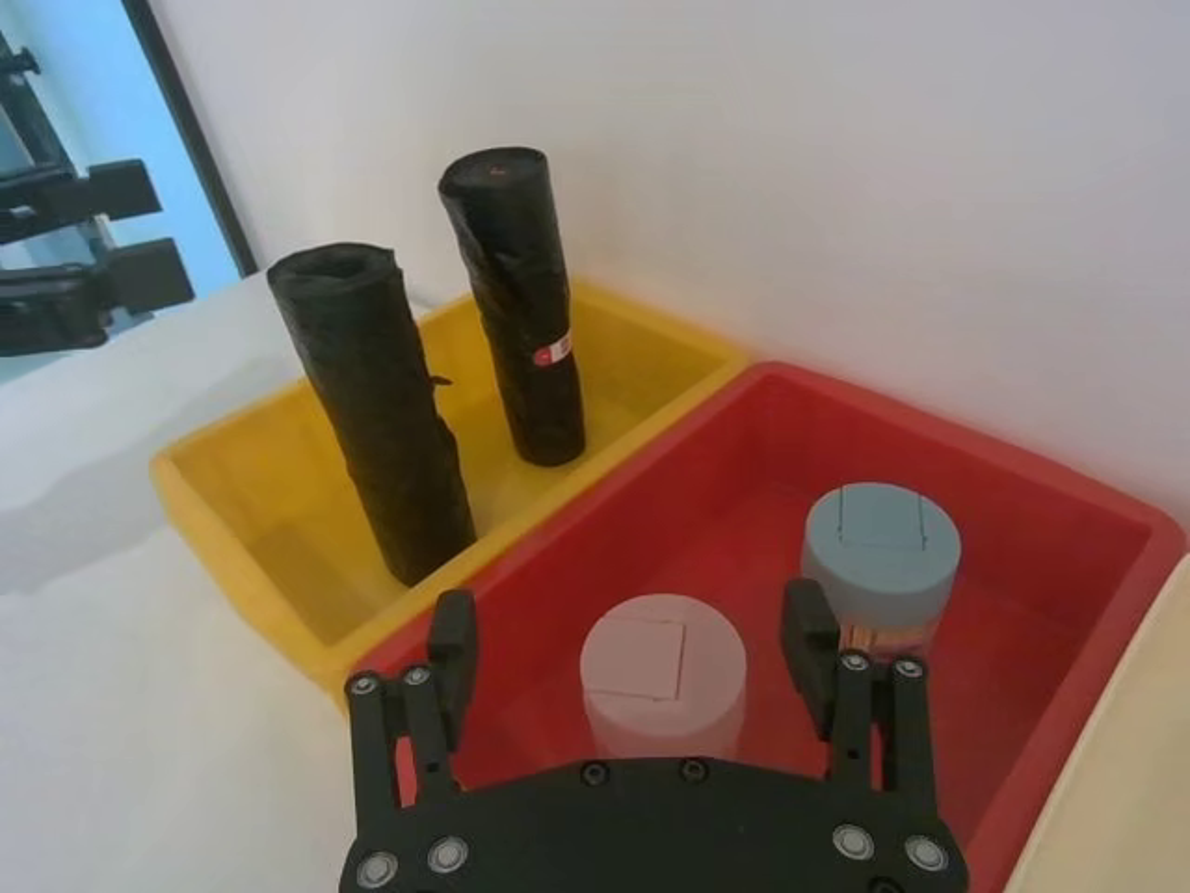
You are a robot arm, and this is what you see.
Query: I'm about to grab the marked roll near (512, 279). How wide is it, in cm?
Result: Roughly 4.4cm
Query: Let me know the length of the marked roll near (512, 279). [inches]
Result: Roughly 6.4in
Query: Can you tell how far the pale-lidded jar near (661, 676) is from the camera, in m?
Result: Roughly 0.209m
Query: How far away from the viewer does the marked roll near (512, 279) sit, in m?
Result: Roughly 0.330m
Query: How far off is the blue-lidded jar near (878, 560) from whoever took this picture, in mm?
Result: Roughly 233mm
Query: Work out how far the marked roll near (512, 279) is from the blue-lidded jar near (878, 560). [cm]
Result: Roughly 19.6cm
